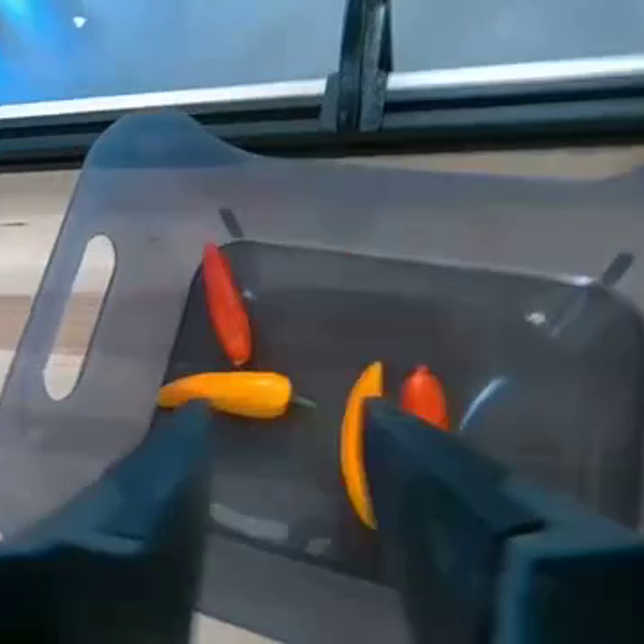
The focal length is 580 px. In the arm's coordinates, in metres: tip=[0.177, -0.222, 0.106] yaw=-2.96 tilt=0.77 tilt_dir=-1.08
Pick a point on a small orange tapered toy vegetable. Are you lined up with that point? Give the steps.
Small orange tapered toy vegetable: pixel (224, 301)
Spot straight below the gripper: (363, 485)
Error right in the image ≈ -0.049 m
Error up in the image ≈ 0.074 m
Image right, in the arm's axes = (cos(yaw), sin(yaw)) = (cos(-2.96), sin(-2.96)) = (-0.984, -0.181)
Image up, in the arm's axes = (-sin(yaw), cos(yaw)) = (0.181, -0.984)
Move = error right × image right + error up × image up = -0.049 × (-0.984, -0.181) + 0.074 × (0.181, -0.984) = (0.062, -0.064) m
Target = tip + move = (0.177, -0.222) + (0.062, -0.064) = (0.239, -0.286) m
Length of the move = √(0.062² + (-0.064)²) = 0.089 m
Lined up (within 0.02 m)? 0.089 ≥ 0.02, so no
